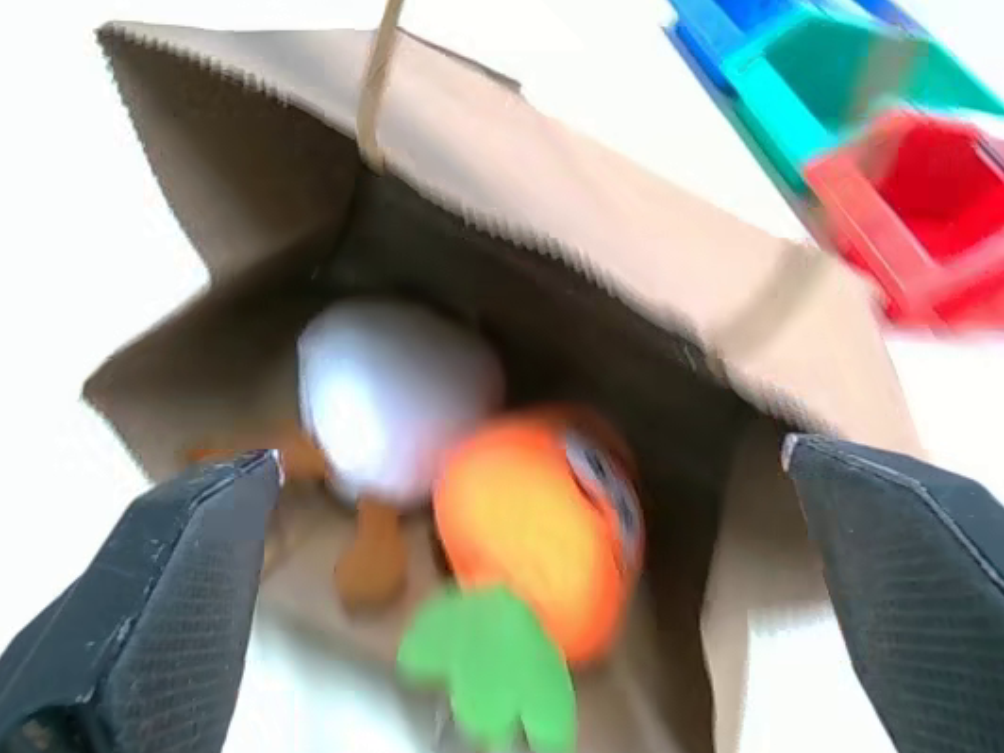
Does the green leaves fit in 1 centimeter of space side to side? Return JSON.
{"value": false}
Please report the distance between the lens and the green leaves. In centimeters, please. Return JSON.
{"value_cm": 17.0}
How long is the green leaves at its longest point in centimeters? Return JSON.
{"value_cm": 4.7}
